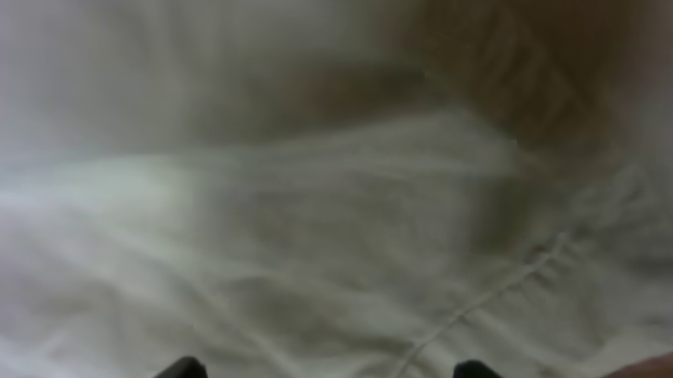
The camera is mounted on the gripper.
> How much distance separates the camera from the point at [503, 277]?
roughly 4.8 in
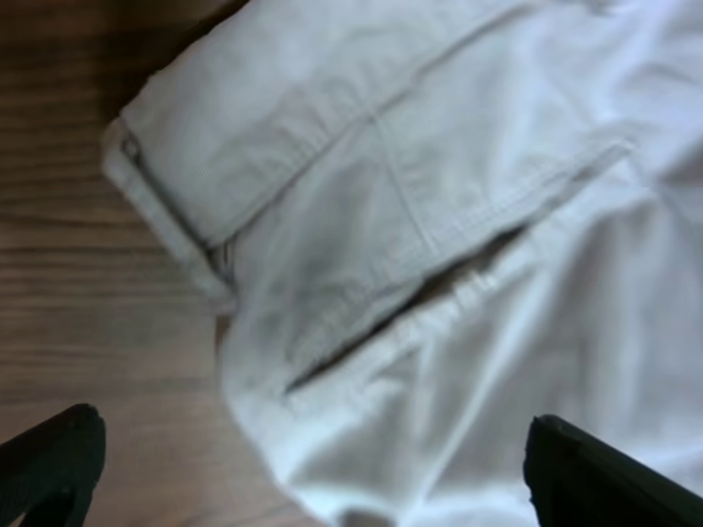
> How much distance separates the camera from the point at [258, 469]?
roughly 8.5 in
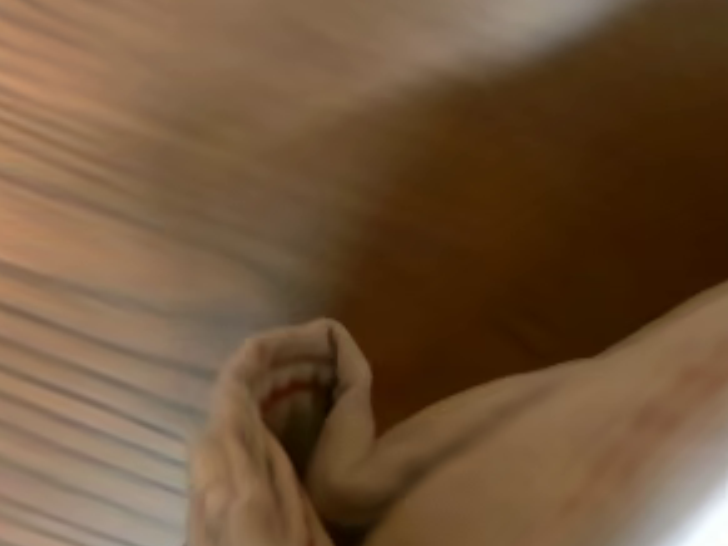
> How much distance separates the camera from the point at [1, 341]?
roughly 7.0 in
